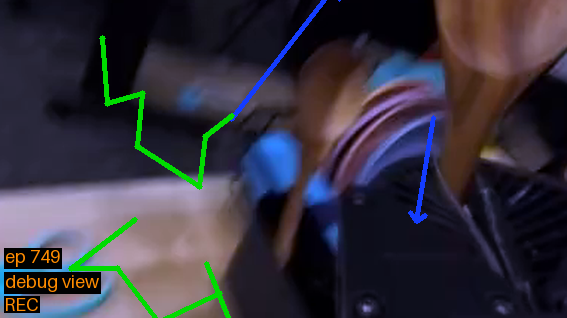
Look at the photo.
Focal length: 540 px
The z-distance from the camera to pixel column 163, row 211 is 21.8 inches.
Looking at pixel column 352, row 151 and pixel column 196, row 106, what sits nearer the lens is pixel column 352, row 151.
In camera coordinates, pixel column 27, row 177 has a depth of 62.7 inches.
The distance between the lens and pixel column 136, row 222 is 21.0 inches.
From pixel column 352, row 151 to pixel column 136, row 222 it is 8.5 inches.
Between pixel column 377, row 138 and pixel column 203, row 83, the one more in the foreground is pixel column 377, row 138.
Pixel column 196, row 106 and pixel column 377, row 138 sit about 61.0 inches from each other.
